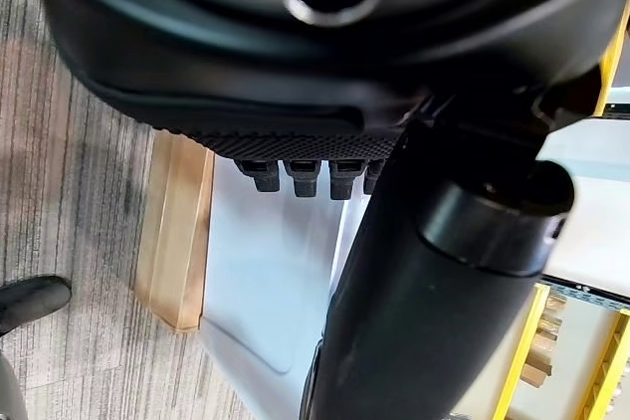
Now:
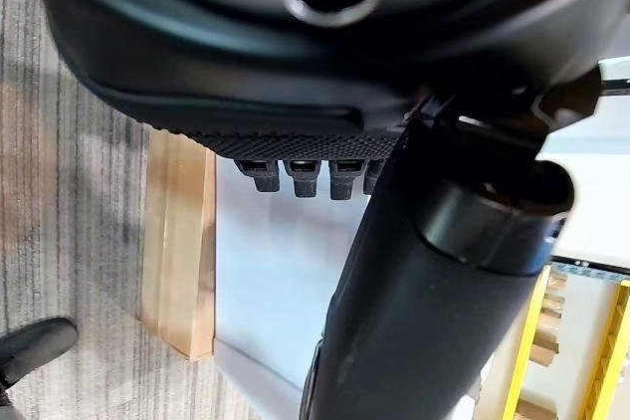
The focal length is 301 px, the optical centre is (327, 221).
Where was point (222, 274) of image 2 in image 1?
[214, 252]
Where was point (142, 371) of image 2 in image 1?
[131, 340]
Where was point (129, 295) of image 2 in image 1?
[125, 264]
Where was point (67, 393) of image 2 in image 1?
[55, 352]
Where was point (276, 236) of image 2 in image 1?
[267, 218]
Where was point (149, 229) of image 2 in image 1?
[150, 203]
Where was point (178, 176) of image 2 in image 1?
[182, 152]
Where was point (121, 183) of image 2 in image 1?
[127, 154]
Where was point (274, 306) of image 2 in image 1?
[258, 286]
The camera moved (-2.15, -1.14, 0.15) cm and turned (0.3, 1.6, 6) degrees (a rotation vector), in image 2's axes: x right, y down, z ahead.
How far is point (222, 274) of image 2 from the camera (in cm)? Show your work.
In image 1: (214, 252)
Lens distortion: small
Without the rotation = (214, 252) rotated by (-0.3, -1.6, -6) degrees = (208, 266)
Shift in x = 208 − 222 = -14 px
Pixels from centre = 208 − 327 = -119 px
Depth = (focal length × move right − pixels from centre × move ahead) ÷ shift = (301 × (-2.15) − (-119) × 0.15) ÷ (-14) = (-647.15 − (-17.85)) ÷ (-14) = -629.3 ÷ (-14) = 44.9 cm
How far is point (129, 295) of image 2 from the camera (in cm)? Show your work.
In image 1: (125, 264)
Lens distortion: small
Without the rotation = (125, 264) rotated by (-0.3, -1.6, -6) degrees = (118, 288)
Shift in x = 118 − 129 = -11 px
Pixels from centre = 118 − 327 = -209 px
Depth = (focal length × move right − pixels from centre × move ahead) ÷ shift = (301 × (-2.15) − (-209) × 0.15) ÷ (-11) = (-647.15 − (-31.35)) ÷ (-11) = -615.8 ÷ (-11) = 56.0 cm
